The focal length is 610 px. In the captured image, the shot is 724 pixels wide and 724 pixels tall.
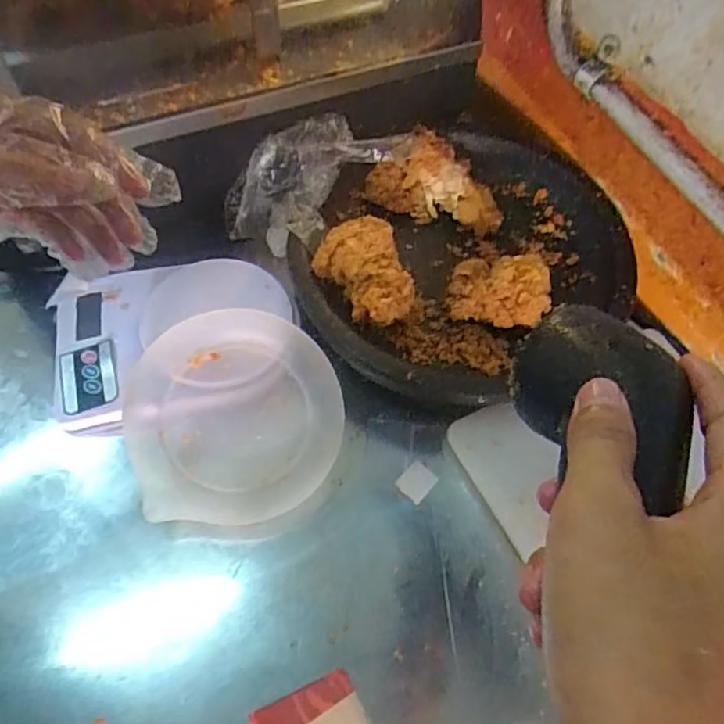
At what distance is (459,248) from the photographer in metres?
0.560

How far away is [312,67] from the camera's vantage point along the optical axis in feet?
1.717

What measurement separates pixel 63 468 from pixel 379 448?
0.806 feet

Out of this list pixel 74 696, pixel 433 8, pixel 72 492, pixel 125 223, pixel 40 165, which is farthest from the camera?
pixel 433 8

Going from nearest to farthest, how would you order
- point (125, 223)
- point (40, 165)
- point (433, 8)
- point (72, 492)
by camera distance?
point (40, 165), point (125, 223), point (72, 492), point (433, 8)

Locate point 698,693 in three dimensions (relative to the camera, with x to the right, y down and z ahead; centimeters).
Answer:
(7.2, 7.1, 13.0)

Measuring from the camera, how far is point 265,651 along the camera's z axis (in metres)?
0.423

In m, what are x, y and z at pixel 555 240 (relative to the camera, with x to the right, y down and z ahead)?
(0.178, -0.112, 0.560)

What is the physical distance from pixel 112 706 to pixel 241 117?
1.478 ft

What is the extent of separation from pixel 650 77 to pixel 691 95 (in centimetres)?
4.2

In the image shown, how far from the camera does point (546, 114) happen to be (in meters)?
0.593

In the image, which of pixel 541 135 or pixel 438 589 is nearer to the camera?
pixel 438 589

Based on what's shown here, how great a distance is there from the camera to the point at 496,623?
0.428 metres

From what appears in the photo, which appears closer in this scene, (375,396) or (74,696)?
(74,696)

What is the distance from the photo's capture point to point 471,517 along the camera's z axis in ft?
1.524

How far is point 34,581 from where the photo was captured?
43.6 cm

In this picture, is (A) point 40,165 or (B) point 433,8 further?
(B) point 433,8

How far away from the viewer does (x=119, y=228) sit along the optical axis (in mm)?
321

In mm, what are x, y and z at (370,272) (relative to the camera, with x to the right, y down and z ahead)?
(6, -70, 479)

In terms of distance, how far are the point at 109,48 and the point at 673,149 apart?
450mm

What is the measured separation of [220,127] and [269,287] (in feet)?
0.454

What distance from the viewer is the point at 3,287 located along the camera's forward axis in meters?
0.556

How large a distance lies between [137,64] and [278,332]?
0.253 metres
